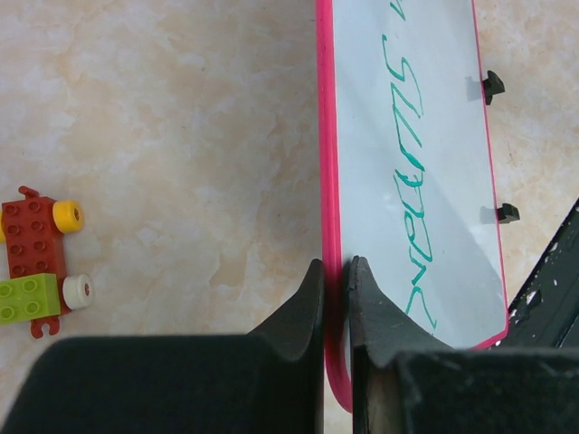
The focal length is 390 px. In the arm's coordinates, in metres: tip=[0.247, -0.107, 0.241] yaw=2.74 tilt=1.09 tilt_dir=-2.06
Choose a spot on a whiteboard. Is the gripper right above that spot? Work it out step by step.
Whiteboard: at (406, 175)
Going straight down, the gripper lands at: (300, 288)
Gap right in the image ~ 0.042 m
Gap up in the image ~ 0.053 m
Image right, in the arm's axes = (cos(yaw), sin(yaw)) = (cos(2.74), sin(2.74)) = (-0.920, 0.391)
Image up, in the arm's axes = (-sin(yaw), cos(yaw)) = (-0.391, -0.920)
Move = gap right * image right + gap up * image up = 0.042 * (-0.920, 0.391) + 0.053 * (-0.391, -0.920) = (-0.059, -0.032) m
New position = tip + move = (0.247, -0.107) + (-0.059, -0.032) = (0.188, -0.139) m
Distance to move = sqrt((-0.059)**2 + (-0.032)**2) = 0.067 m
Lined up (within 0.02 m)? 0.067 >= 0.02, so no
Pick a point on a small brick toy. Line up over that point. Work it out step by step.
Small brick toy: at (42, 294)
Going straight down, the gripper lands at: (300, 288)
Gap right in the image ~ -0.194 m
Gap up in the image ~ -0.008 m
Image right, in the arm's axes = (cos(yaw), sin(yaw)) = (cos(2.74), sin(2.74)) = (-0.920, 0.391)
Image up, in the arm's axes = (-sin(yaw), cos(yaw)) = (-0.391, -0.920)
Move = gap right * image right + gap up * image up = -0.194 * (-0.920, 0.391) + (-0.008) * (-0.391, -0.920) = (0.182, -0.068) m
New position = tip + move = (0.247, -0.107) + (0.182, -0.068) = (0.429, -0.175) m
Distance to move = sqrt(0.182**2 + (-0.068)**2) = 0.194 m
Lined up before the move (within 0.02 m)? 0.194 >= 0.02, so no
